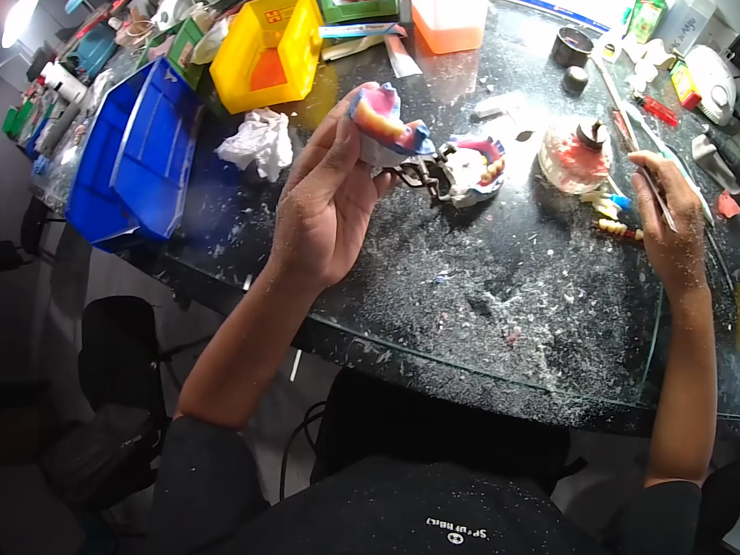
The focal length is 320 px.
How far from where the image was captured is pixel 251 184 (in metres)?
0.33

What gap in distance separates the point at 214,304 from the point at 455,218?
0.27 m

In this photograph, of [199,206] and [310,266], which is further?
[199,206]

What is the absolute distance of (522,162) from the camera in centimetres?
27.9

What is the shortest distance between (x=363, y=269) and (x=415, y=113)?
0.18 metres

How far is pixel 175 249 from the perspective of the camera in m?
0.33

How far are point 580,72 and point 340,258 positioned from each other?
0.35m

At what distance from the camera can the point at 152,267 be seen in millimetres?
341

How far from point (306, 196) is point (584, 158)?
23.6cm

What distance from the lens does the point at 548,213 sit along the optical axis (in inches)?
10.55

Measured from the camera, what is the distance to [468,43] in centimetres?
29.7

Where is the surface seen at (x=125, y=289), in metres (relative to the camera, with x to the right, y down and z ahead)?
(-1.229, 0.071, 1.236)

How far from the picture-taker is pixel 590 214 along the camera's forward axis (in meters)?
0.26

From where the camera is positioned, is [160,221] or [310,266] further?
[160,221]

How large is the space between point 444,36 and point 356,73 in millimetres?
118

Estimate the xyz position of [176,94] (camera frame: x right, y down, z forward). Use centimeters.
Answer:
(-25.6, -23.1, 30.2)

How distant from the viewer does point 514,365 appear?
253 millimetres

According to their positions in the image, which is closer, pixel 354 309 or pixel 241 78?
pixel 354 309

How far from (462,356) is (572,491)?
114.1 centimetres

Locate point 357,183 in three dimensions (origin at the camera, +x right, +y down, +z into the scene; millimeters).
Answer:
(-10, -69, 229)

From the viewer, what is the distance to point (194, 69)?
1.199ft
